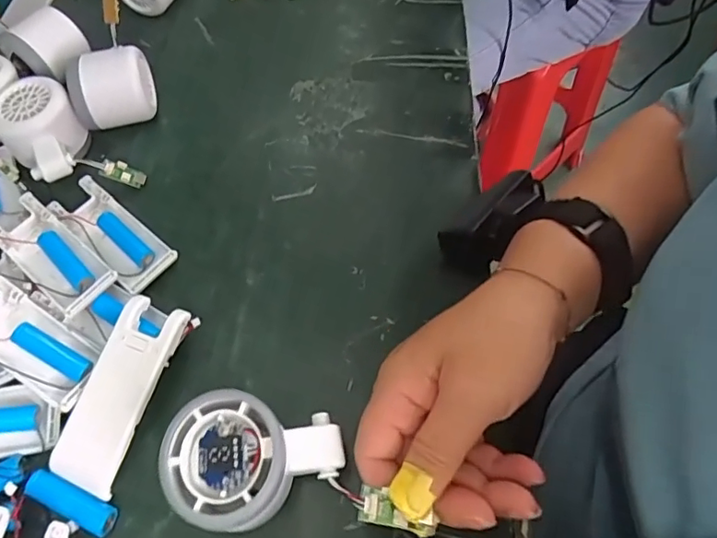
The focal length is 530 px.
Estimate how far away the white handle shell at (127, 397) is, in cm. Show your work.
Edge pixels: (179, 309), (89, 493)
Physical size ≈ 11.7 cm
Apparent size = √((179 − 89)² + (493 − 309)²) = 205 px
Distance = focal length × physical size / apparent size = 530 × 11.7 / 205 = 30.2 cm
